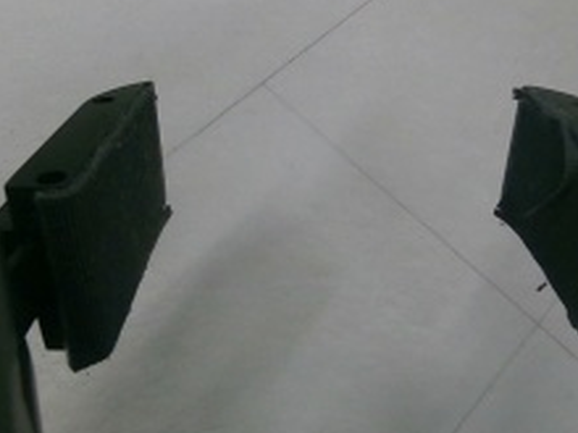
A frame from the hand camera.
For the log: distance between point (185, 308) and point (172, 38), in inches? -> About 3.1 inches.
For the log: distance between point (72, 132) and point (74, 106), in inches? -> About 2.7 inches.
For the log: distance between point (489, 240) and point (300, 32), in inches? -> About 3.1 inches.
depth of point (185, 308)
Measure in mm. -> About 131 millimeters.
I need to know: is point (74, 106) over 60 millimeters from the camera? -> Yes.
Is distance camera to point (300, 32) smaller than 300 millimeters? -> Yes.
